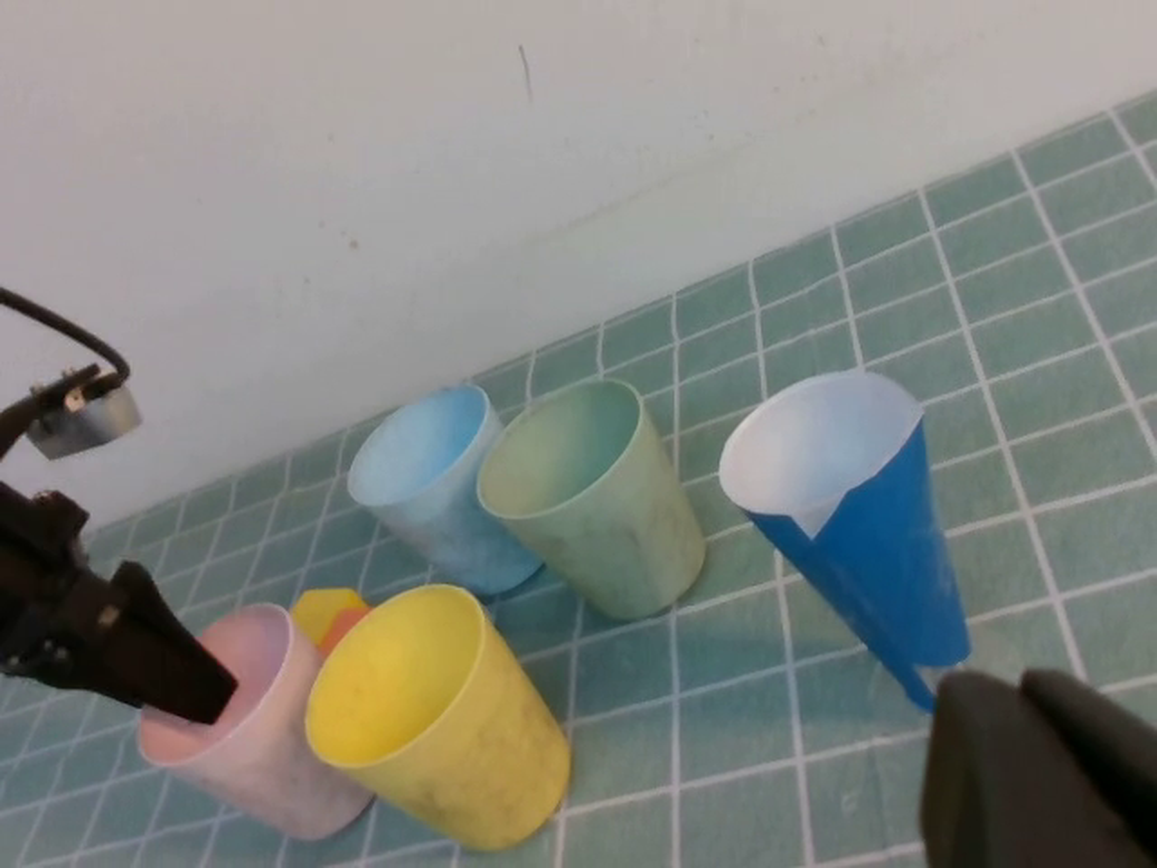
<question>How long is the green cup at pixel (624, 541) from one end to the other?
A: 106 mm
B: 303 mm
C: 179 mm
D: 63 mm</question>
<answer>A: 106 mm</answer>
<question>How wide is the green cup at pixel (624, 541) from the gripper's point of view?
A: 70 mm
B: 42 mm
C: 26 mm
D: 116 mm</question>
<answer>A: 70 mm</answer>
<question>Which one's further back, the green cup at pixel (624, 541) or the blue cup at pixel (825, 465)?
A: the green cup
B: the blue cup</question>
<answer>A: the green cup</answer>
